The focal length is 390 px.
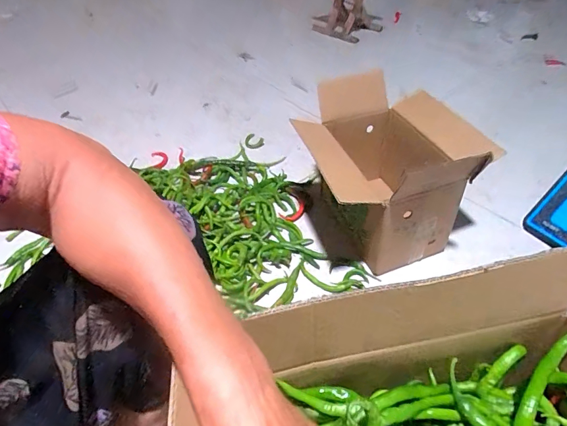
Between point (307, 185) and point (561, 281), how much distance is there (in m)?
0.74

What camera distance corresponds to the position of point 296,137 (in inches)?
45.77

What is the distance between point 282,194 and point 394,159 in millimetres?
297

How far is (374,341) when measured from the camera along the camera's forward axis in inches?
14.58

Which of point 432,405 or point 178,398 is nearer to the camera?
point 178,398

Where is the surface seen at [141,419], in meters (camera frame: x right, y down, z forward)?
(-0.153, 0.222, 0.430)

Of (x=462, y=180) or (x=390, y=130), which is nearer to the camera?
(x=462, y=180)

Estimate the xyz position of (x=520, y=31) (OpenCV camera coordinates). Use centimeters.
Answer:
(110.1, -84.3, 178.6)

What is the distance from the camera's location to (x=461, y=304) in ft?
1.20

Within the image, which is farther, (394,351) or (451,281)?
(394,351)

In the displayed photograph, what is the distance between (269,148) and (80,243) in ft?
3.12

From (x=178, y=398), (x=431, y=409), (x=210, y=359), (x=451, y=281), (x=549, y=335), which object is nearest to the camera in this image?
(x=210, y=359)

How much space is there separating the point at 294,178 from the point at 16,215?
86.0 cm

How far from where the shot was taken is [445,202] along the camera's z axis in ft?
2.52

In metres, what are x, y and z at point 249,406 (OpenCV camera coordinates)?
(-0.020, 0.117, 0.238)

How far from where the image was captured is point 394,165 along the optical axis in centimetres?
99.2

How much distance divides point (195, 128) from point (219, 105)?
5.40 inches

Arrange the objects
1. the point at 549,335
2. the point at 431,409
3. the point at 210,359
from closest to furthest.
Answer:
the point at 210,359, the point at 431,409, the point at 549,335

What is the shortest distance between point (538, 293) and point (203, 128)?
1136 mm

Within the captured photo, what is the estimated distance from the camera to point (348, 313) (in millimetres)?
339

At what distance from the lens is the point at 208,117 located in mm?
1377

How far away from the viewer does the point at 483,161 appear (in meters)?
0.69

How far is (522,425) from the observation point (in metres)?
0.37
